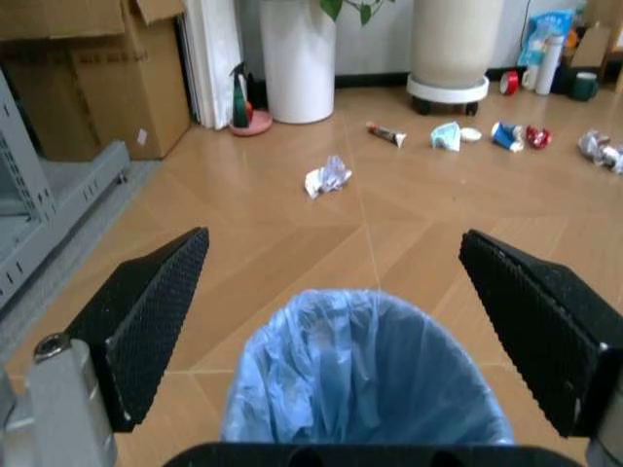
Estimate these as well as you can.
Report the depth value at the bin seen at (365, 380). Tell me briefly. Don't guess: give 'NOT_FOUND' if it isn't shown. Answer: Around 38.1 cm.
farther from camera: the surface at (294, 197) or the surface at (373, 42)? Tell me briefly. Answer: The farther one is the surface at (373, 42).
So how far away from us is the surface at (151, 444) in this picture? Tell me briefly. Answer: Its depth is about 49.1 cm.
